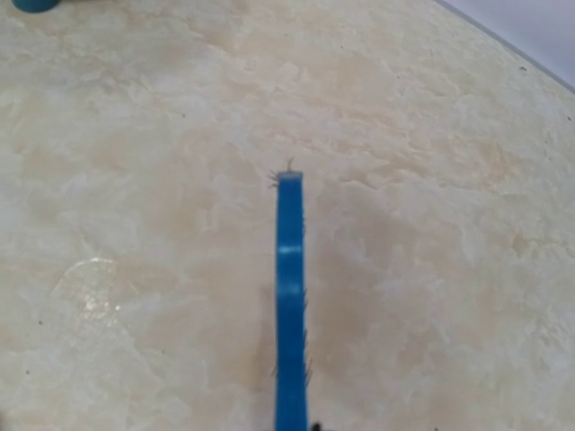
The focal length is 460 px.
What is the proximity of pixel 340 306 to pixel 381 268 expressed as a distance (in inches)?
1.57

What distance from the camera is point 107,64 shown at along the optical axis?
0.293m

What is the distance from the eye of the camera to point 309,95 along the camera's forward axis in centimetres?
33.0

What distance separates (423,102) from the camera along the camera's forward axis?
1.190 feet

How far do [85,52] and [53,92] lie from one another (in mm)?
40

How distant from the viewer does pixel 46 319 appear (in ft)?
0.707

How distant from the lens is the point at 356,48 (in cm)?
36.8

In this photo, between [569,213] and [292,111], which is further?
[569,213]

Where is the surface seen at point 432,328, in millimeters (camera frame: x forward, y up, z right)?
(276, -71, 94)

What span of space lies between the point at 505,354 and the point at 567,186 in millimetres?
187

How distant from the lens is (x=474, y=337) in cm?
28.1

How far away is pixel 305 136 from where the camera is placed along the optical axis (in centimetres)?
31.2

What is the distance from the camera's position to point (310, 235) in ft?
0.918

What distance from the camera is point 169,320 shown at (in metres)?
0.234

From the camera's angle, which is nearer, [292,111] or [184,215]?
[184,215]

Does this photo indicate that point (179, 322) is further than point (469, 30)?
No

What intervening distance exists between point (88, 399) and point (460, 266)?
244 mm

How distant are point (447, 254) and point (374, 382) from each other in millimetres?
106

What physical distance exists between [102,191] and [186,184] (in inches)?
1.95

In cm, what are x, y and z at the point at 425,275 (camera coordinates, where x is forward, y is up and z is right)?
(29.1, -3.9, 9.3)

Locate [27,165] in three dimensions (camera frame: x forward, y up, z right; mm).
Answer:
(247, 29, -150)

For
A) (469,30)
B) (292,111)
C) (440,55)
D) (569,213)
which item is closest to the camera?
(292,111)

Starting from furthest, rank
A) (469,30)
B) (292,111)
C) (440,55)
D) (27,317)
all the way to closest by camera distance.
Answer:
(469,30), (440,55), (292,111), (27,317)
